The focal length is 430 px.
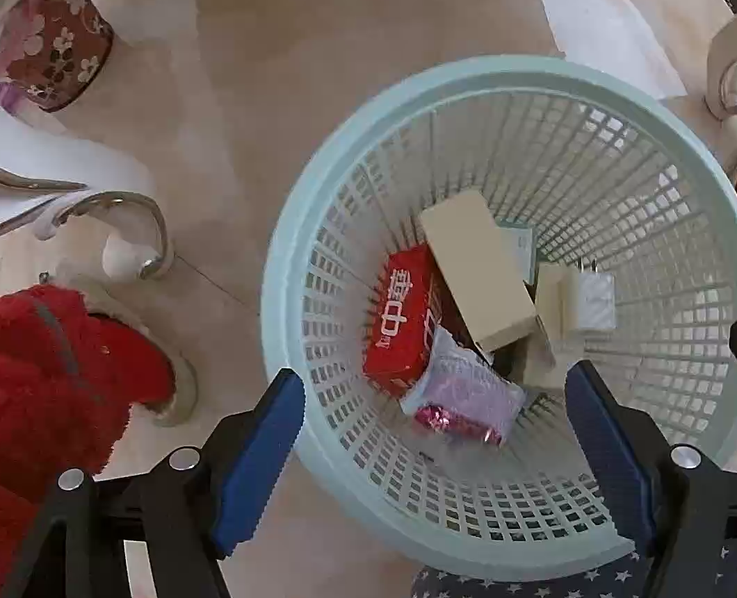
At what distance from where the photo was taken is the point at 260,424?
9.1 cm

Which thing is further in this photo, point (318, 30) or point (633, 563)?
point (318, 30)

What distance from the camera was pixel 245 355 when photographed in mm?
411

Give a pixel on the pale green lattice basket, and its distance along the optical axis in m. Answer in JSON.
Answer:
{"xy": [288, 262], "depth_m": 0.173}

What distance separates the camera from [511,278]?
0.26 meters

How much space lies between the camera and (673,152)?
17.2cm

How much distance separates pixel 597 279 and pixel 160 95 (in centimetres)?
52.1

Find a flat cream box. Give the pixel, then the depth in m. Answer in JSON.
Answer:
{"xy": [478, 275], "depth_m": 0.263}

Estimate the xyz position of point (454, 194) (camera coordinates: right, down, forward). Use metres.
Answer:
(0.058, -0.072, 0.284)

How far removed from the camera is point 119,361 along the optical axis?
1.022 feet

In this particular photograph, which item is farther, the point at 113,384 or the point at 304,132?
the point at 304,132

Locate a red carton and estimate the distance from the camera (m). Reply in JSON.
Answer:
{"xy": [399, 325], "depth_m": 0.275}

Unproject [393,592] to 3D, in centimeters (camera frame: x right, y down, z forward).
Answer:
(1.4, 32.0, 38.7)

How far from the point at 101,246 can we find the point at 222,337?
16.5 centimetres

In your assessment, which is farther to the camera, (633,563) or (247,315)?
(247,315)

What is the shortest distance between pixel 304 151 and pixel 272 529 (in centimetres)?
39.7

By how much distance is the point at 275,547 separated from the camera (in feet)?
1.31

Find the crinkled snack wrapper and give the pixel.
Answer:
(468,403)

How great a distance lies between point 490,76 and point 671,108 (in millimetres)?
404

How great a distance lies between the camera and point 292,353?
17.1cm

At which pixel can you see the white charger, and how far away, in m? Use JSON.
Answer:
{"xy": [588, 294], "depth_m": 0.283}

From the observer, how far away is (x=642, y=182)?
0.669 feet
